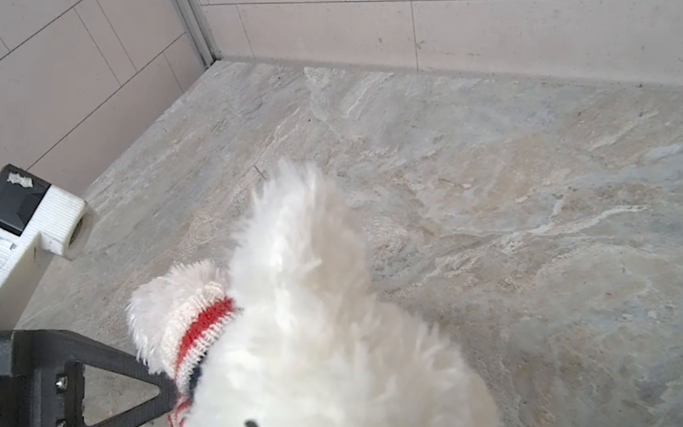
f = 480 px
depth to point x=569, y=36: 58 centimetres
point x=142, y=258 z distance from camera: 55 centimetres
lens-to-point x=469, y=184 distance: 50 centimetres
measured distance point x=140, y=50 to point x=572, y=19: 63 centimetres
point x=140, y=50 camera depth: 80 centimetres
point x=498, y=41 observed depth: 62 centimetres
closer: point x=572, y=19 or point x=658, y=237: Point x=658, y=237
